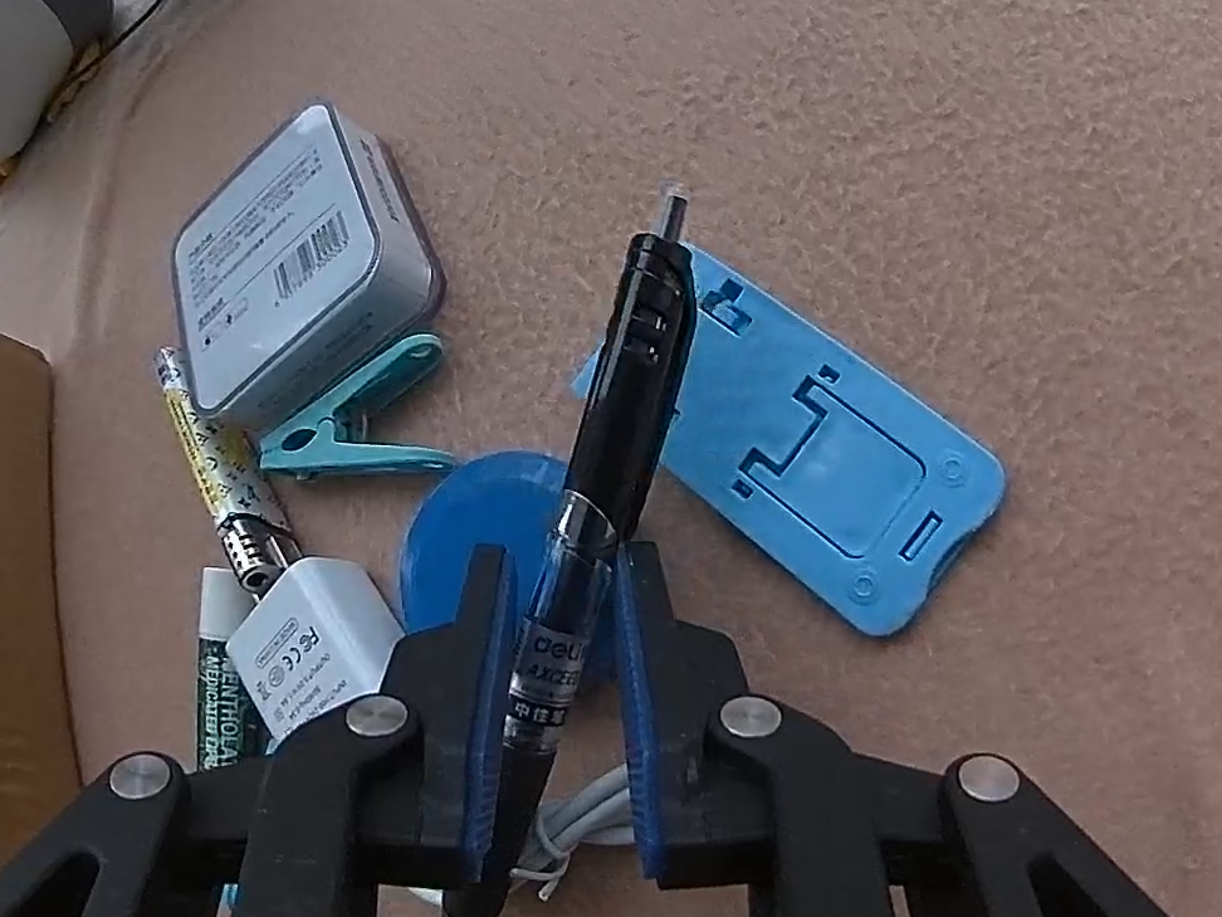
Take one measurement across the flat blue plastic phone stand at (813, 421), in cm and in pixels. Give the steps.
Physical span ≈ 3.6 cm
Opposite edges: (736, 528), (860, 357)
Span in pixels = √((860 − 736)² + (528 − 357)²) = 211 px
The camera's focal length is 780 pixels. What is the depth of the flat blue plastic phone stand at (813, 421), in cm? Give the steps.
Depth = focal length × physical span ÷ span in pixels = 780 × 3.6 ÷ 211 = 13.3 cm
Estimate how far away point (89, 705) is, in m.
0.210
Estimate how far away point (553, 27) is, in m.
0.194
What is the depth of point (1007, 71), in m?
0.133
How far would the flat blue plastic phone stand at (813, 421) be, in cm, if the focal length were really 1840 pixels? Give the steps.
Depth = focal length × physical span ÷ span in pixels = 1840 × 3.6 ÷ 211 = 31.4 cm
